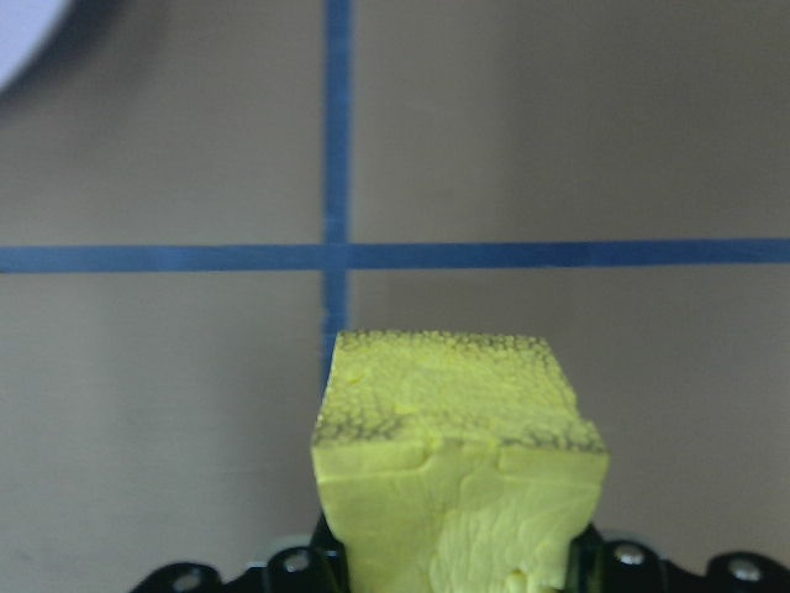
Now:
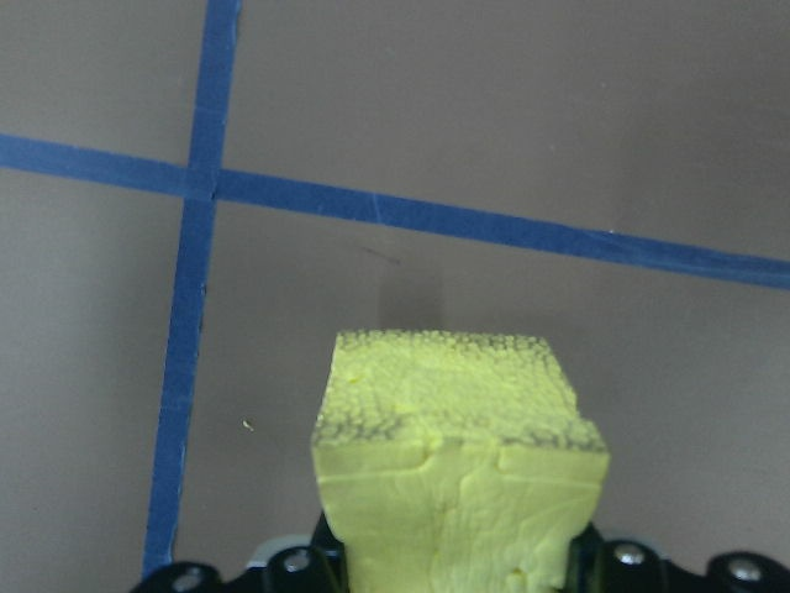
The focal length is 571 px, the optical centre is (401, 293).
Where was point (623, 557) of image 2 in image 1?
on the gripper
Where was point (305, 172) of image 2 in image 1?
out of view
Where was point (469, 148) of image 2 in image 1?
out of view
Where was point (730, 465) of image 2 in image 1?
out of view
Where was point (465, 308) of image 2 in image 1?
out of view
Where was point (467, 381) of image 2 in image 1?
moved
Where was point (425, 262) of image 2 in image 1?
out of view
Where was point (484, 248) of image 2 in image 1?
out of view
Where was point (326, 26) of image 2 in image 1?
out of view
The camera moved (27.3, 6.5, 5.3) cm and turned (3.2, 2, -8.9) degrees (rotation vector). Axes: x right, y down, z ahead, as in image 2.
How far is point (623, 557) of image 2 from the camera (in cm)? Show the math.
In image 1: it moves with the camera, so can't triangulate
Estimated depth ≈ 10.8 cm
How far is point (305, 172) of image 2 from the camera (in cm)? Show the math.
In image 1: out of view, so can't triangulate
Estimated depth ≈ 18.4 cm
